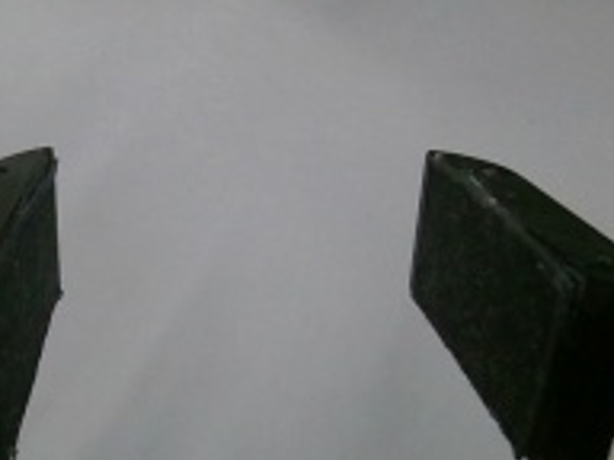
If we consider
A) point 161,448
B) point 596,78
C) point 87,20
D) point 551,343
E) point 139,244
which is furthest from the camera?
point 596,78

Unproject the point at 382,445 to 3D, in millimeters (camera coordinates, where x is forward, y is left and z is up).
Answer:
(186, -18, -55)

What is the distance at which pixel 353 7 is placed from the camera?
251 mm

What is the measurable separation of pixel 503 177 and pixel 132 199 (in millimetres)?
120

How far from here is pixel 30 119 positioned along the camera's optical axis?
195 mm

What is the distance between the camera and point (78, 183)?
0.626ft

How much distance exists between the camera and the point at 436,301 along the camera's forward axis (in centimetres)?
10.7

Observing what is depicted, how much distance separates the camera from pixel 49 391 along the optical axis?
0.541 feet

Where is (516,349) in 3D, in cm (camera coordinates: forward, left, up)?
(8.7, -2.3, -1.4)

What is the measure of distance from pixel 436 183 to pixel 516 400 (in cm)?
3.3

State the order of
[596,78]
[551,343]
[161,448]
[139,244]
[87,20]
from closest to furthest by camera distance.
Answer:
[551,343]
[161,448]
[139,244]
[87,20]
[596,78]

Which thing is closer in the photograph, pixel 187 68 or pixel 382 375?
pixel 382 375

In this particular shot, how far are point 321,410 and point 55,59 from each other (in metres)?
0.131

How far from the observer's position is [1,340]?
7.3cm

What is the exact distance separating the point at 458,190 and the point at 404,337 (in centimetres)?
10.8

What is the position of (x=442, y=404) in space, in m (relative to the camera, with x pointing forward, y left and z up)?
(0.196, -0.034, -0.046)

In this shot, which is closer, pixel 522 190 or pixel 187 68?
pixel 522 190

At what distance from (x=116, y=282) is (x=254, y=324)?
0.039 metres

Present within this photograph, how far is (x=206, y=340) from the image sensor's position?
0.601 ft

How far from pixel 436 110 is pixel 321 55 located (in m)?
0.042

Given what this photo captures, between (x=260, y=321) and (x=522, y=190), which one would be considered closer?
(x=522, y=190)

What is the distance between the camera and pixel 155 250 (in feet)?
0.622

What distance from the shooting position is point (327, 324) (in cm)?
19.6
